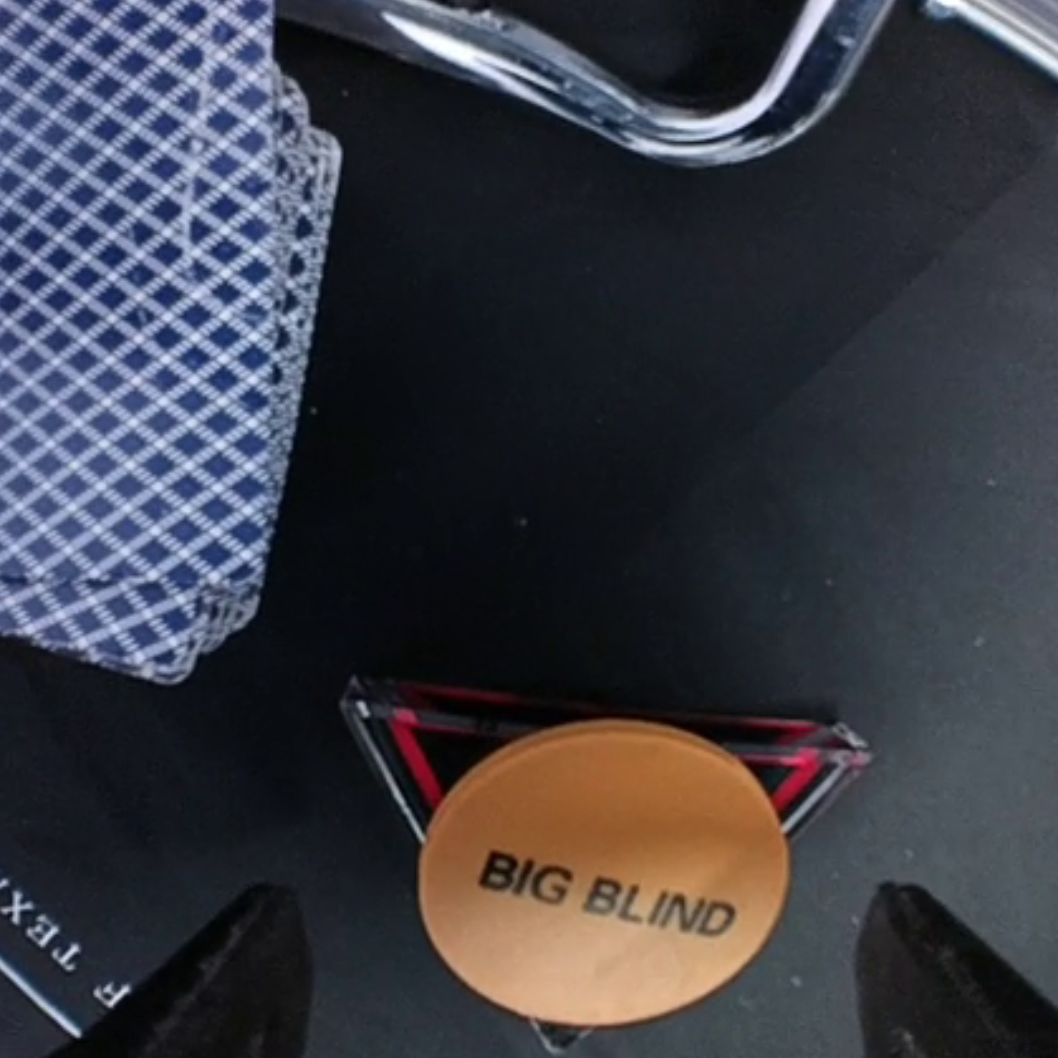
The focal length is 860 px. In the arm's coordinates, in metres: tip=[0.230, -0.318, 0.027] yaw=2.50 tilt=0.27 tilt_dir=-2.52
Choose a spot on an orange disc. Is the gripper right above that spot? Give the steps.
Orange disc: at (607, 864)
Going straight down, the gripper lands at: (578, 893)
Error right in the picture ≈ 0.004 m
Error up in the picture ≈ 0.004 m
Picture right, in the arm's axes = (cos(yaw), sin(yaw)) = (cos(2.50), sin(2.50)) = (-0.801, 0.598)
Picture up, in the arm's axes = (-sin(yaw), cos(yaw)) = (-0.598, -0.801)
Move = error right × picture right + error up × picture up = 0.004 × (-0.801, 0.598) + 0.004 × (-0.598, -0.801) = (-0.006, -0.001) m
Goal = tip + move = (0.230, -0.318) + (-0.006, -0.001) = (0.224, -0.319) m
Distance to move = √((-0.006)² + (-0.001)²) = 0.006 m
Lined up (within 0.02 m)? 0.006 < 0.02, so yes
